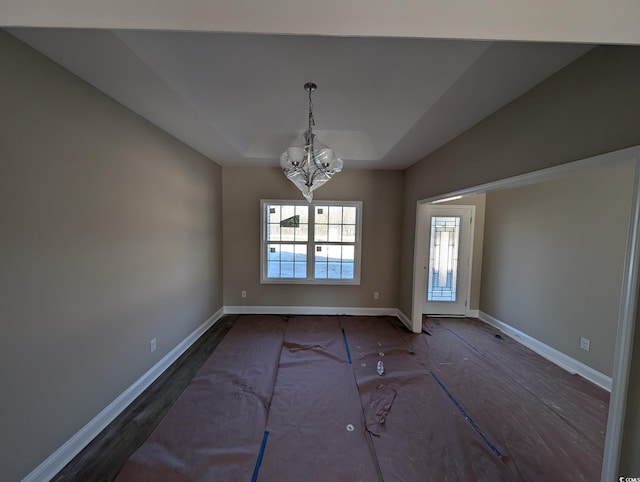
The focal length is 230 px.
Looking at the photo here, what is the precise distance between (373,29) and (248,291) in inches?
156

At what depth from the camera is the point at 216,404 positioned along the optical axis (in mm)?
2025

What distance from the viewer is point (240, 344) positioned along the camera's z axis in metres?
3.04

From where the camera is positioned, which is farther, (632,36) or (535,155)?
(535,155)

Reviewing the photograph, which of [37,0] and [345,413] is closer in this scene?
[37,0]

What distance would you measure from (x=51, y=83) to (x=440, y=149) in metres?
3.42

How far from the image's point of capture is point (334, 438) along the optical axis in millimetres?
1728

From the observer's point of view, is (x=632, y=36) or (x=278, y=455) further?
(x=278, y=455)

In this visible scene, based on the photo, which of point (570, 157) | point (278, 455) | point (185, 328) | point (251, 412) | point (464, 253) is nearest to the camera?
point (570, 157)

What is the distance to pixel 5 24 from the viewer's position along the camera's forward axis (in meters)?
0.66

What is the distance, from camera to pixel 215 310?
377cm

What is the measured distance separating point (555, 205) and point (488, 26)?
130 inches

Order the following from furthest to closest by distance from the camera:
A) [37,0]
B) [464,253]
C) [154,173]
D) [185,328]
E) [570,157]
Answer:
[464,253] > [185,328] > [154,173] > [570,157] > [37,0]

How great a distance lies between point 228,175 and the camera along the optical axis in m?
3.92

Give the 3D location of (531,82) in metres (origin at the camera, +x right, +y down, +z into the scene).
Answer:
(1.38, -1.04, 1.51)

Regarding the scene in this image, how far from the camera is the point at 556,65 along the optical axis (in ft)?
4.42

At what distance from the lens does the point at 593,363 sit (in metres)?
2.39

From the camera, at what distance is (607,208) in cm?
236

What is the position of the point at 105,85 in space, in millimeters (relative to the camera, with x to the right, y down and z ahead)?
(-1519, -1101, 1635)

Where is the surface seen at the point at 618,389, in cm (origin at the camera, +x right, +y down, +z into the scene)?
(135, 67, 104)

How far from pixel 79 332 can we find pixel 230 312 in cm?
254

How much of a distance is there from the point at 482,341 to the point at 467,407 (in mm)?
1525

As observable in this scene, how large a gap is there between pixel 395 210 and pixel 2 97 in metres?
4.10
